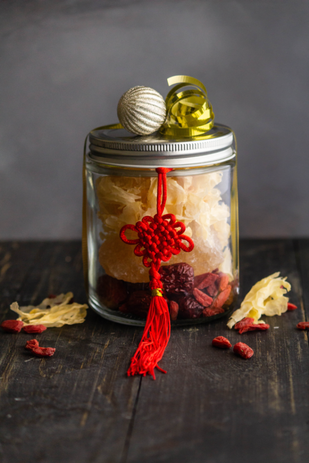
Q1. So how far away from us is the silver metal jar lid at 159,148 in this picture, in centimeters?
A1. 44.1 centimeters

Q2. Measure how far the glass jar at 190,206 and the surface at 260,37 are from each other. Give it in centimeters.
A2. 24.8 centimeters

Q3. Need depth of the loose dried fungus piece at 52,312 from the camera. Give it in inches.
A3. 19.5 inches

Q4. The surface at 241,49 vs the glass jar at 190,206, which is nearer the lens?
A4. the glass jar at 190,206

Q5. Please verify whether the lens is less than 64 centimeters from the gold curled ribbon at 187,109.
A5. yep

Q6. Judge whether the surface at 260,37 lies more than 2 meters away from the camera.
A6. nope

